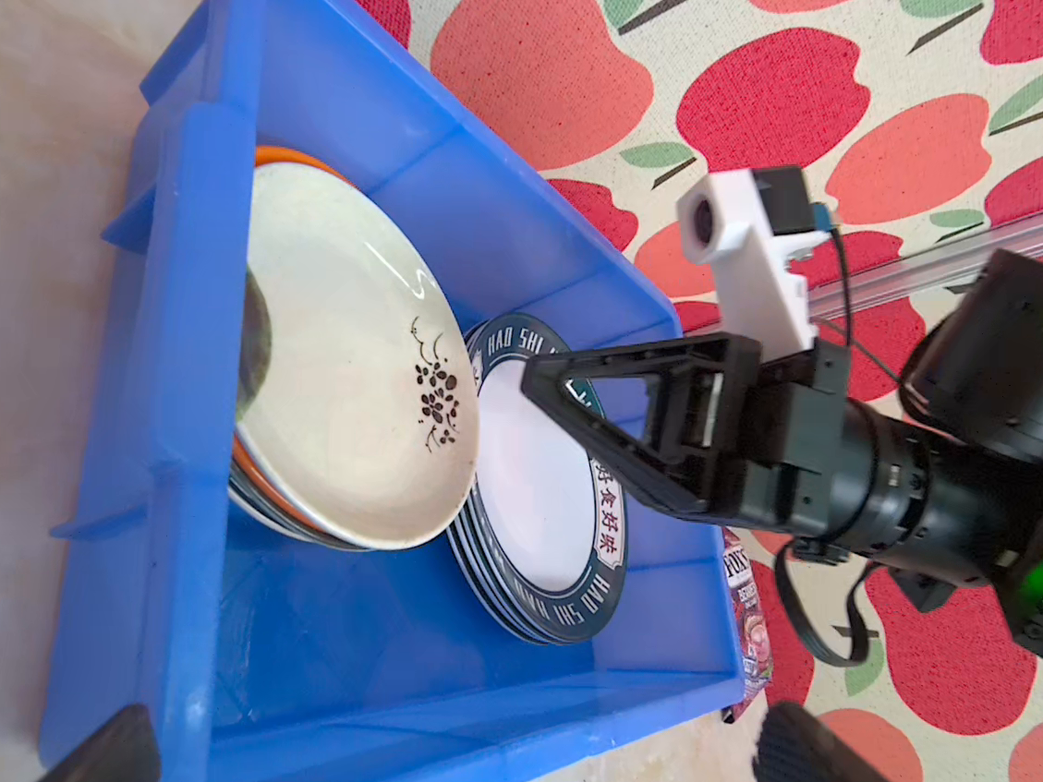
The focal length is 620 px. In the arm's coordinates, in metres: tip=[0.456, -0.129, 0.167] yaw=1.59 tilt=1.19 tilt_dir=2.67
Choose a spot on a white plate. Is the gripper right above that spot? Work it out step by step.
White plate: pixel (359, 418)
Going straight down, the gripper lands at: (53, 737)
Error right in the image ~ 0.073 m
Error up in the image ~ 0.110 m
Image right, in the arm's axes = (cos(yaw), sin(yaw)) = (cos(1.59), sin(1.59)) = (-0.019, 1.000)
Image up, in the arm's axes = (-sin(yaw), cos(yaw)) = (-1.000, -0.019)
Move = error right * image right + error up * image up = 0.073 * (-0.019, 1.000) + 0.110 * (-1.000, -0.019) = (-0.111, 0.071) m
New position = tip + move = (0.456, -0.129) + (-0.111, 0.071) = (0.345, -0.058) m
Distance to move = sqrt((-0.111)**2 + 0.071**2) = 0.132 m
Lined up (within 0.02 m)? 0.132 >= 0.02, so no
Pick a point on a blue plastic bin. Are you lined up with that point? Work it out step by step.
Blue plastic bin: pixel (347, 703)
Going straight down, the gripper lands at: (53, 737)
Error right in the image ~ 0.107 m
Error up in the image ~ 0.011 m
Image right, in the arm's axes = (cos(yaw), sin(yaw)) = (cos(1.59), sin(1.59)) = (-0.019, 1.000)
Image up, in the arm's axes = (-sin(yaw), cos(yaw)) = (-1.000, -0.019)
Move = error right * image right + error up * image up = 0.107 * (-0.019, 1.000) + 0.011 * (-1.000, -0.019) = (-0.013, 0.107) m
New position = tip + move = (0.456, -0.129) + (-0.013, 0.107) = (0.443, -0.022) m
Distance to move = sqrt((-0.013)**2 + 0.107**2) = 0.108 m
Lined up (within 0.02 m)? 0.108 >= 0.02, so no
